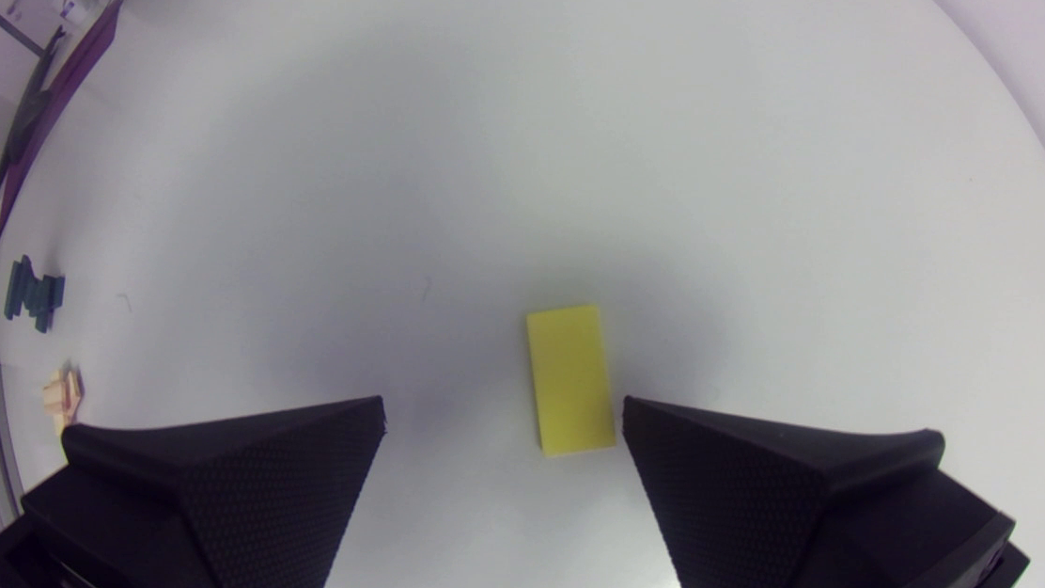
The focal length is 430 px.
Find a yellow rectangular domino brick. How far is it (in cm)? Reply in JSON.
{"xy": [565, 328], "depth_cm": 12.4}
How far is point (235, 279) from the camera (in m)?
0.150
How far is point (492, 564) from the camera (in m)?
0.117
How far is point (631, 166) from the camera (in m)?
0.135
